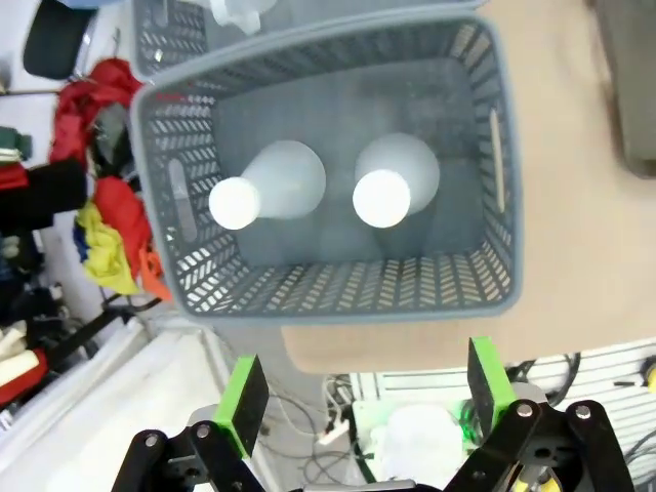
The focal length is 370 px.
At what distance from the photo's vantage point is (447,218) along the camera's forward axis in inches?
14.65

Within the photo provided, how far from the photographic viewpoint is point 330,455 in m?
1.753

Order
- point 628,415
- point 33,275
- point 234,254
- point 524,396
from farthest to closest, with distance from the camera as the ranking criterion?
1. point 33,275
2. point 628,415
3. point 234,254
4. point 524,396

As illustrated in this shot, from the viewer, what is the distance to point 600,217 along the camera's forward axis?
1.091 ft

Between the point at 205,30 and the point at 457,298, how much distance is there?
39.4 centimetres

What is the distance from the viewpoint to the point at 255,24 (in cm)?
33.1

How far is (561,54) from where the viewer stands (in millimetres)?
292

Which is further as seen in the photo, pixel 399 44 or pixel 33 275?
pixel 33 275

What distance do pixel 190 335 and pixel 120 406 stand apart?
1.816 feet

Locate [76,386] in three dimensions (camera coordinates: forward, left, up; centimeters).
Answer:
(123.8, 107.2, -57.0)

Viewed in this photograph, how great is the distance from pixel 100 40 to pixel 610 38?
197.3cm

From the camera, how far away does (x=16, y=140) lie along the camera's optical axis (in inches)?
29.22

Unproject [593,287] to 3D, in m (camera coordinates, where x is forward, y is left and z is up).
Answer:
(0.357, -0.307, -0.042)

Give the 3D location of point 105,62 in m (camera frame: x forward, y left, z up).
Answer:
(1.223, 0.953, 0.801)

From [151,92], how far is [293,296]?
227 millimetres

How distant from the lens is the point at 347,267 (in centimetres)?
39.9

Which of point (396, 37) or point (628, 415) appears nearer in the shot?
point (396, 37)

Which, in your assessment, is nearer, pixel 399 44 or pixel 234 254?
pixel 399 44

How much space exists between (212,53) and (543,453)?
311mm

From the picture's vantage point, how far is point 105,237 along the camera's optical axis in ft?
4.244

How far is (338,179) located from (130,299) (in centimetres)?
162.1

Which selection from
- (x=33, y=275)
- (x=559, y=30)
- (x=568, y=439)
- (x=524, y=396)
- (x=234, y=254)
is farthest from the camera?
(x=33, y=275)

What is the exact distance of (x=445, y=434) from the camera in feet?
1.863
